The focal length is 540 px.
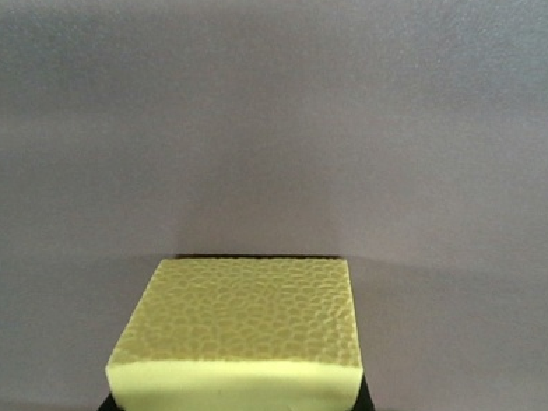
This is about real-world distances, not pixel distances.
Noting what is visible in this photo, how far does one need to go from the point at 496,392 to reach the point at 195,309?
11.7 centimetres

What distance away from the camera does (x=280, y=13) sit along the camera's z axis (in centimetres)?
15.7

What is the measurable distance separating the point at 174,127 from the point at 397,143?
0.230 ft

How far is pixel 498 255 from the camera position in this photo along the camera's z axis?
176 millimetres

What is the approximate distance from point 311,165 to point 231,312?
54 millimetres

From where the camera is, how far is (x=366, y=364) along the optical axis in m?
0.192

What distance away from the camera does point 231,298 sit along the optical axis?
153mm

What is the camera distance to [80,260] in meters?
0.187

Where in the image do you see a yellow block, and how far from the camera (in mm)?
(241, 393), 124 mm

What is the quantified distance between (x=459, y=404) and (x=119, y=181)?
0.467 ft

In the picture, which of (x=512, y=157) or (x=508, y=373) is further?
(x=508, y=373)

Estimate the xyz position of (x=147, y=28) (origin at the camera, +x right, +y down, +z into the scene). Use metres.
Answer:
(-0.038, -0.053, 0.161)

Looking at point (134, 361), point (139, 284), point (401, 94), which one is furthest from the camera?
point (139, 284)

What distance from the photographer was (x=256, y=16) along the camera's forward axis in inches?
6.22

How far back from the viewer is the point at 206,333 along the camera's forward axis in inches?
5.30

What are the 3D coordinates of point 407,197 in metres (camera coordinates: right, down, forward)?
(0.043, -0.003, 0.172)

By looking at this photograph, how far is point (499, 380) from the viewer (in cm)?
19.1

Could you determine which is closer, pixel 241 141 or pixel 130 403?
pixel 130 403
